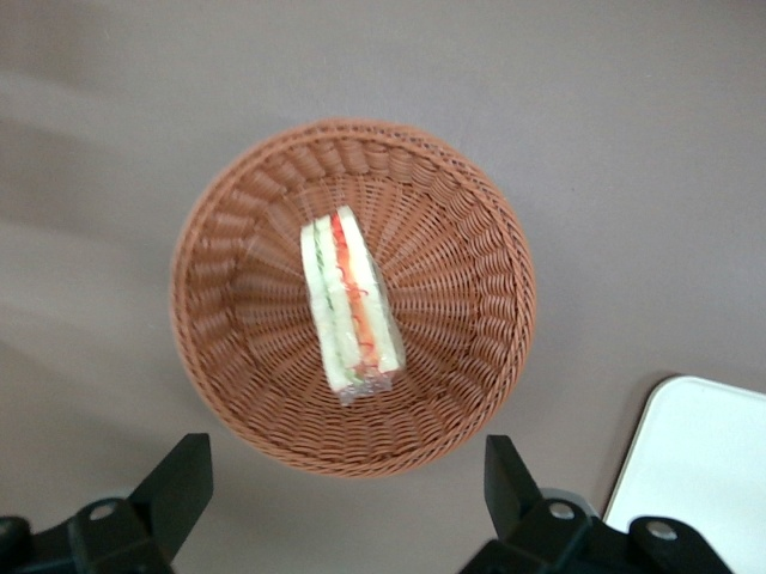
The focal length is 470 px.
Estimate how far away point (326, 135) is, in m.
0.35
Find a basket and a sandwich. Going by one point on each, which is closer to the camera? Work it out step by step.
Basket: at (473, 360), depth ≈ 41.0 cm
Sandwich: at (345, 309), depth ≈ 32.3 cm
Depths: 32.3 < 41.0
Closer to the camera: sandwich
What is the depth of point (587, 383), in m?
0.44
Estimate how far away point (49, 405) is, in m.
0.44
